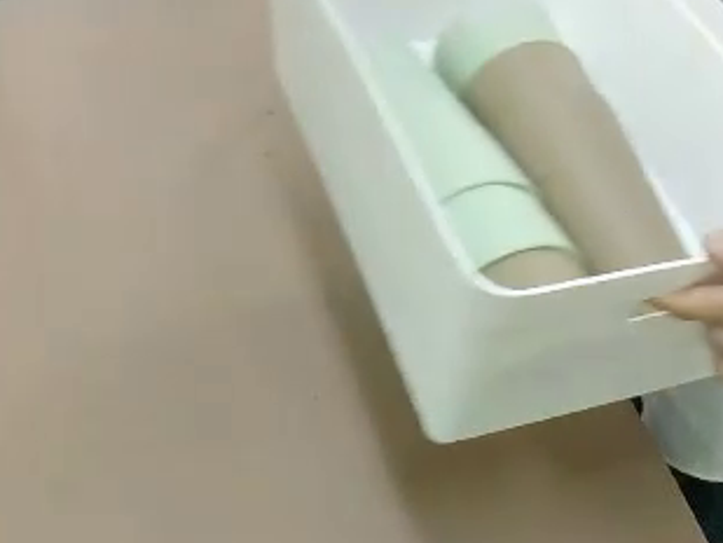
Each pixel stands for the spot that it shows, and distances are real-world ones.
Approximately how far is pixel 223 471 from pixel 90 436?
0.101 m

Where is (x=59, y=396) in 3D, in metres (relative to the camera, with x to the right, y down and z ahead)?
(-0.221, 0.089, 0.581)

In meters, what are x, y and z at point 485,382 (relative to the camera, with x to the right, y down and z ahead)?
(0.057, 0.050, 0.380)

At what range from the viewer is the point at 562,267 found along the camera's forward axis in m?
0.425

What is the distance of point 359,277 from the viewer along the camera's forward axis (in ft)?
2.212

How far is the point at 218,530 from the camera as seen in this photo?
1.725 feet

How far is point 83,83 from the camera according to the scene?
0.816m

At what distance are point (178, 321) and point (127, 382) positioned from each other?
6.6cm

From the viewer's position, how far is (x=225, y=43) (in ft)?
2.855

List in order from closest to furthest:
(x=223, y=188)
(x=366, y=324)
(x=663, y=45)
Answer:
1. (x=663, y=45)
2. (x=366, y=324)
3. (x=223, y=188)

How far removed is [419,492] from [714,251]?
300mm

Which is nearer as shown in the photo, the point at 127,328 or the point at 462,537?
the point at 462,537

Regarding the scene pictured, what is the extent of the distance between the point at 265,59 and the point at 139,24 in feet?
0.522

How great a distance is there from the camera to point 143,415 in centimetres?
57.7

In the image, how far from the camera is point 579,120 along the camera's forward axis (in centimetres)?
48.0

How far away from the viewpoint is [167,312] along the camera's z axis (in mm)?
637

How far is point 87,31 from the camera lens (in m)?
0.878

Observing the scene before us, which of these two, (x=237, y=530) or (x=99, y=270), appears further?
(x=99, y=270)

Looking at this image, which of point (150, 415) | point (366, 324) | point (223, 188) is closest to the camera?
point (150, 415)

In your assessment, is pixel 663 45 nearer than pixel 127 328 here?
Yes

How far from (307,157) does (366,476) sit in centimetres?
31.9

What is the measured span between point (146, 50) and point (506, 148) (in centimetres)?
50.5

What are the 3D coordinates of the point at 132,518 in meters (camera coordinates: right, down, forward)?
(-0.153, 0.163, 0.525)
